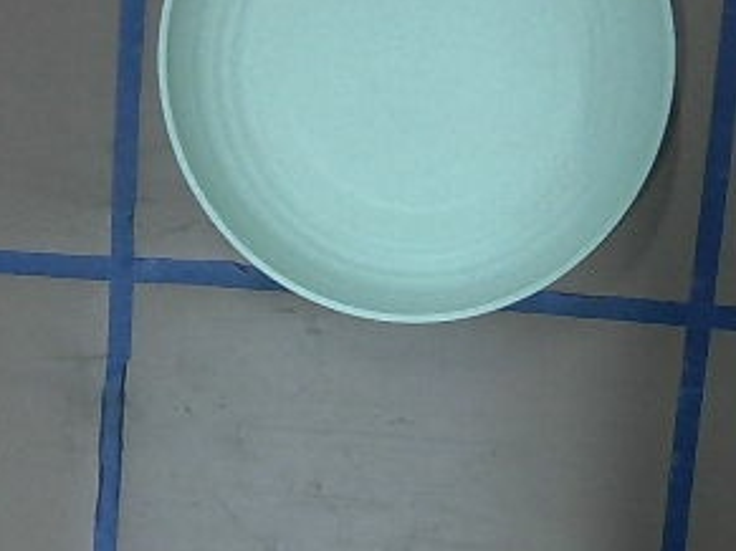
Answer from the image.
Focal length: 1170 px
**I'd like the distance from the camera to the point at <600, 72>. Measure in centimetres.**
46.7 centimetres

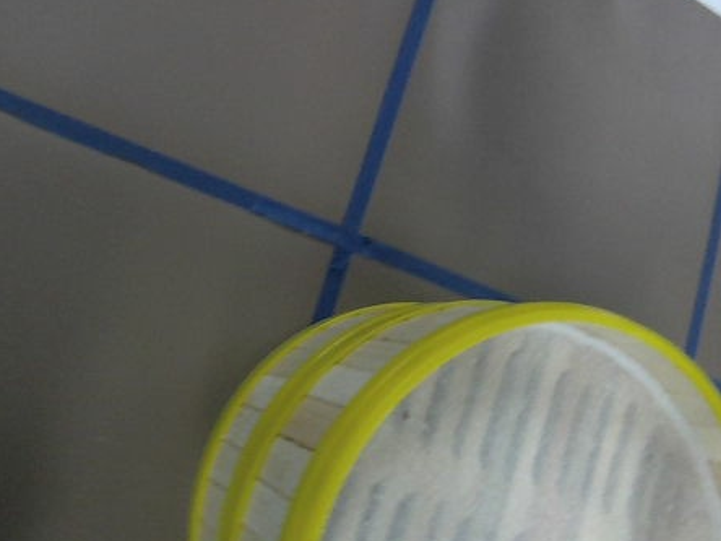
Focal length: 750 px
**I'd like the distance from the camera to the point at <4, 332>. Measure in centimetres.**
31.1 centimetres

